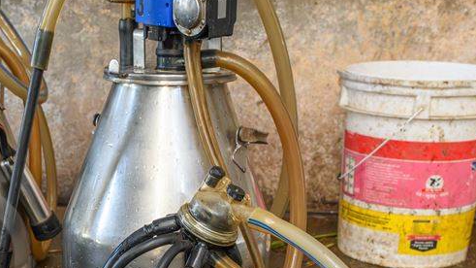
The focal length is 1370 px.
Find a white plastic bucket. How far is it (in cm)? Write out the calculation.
Location: (413, 158)
Edge pixels: (394, 266), (431, 61)
Size in the image = √((431 − 394)² + (266 − 61)²) = 208 px
Physical size ≈ 37.0 cm
Depth = focal length × physical size / size in the image = 1370 × 37.0 / 208 = 243.7 cm
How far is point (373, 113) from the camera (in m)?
2.432
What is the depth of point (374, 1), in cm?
266.0
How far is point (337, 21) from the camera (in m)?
2.685
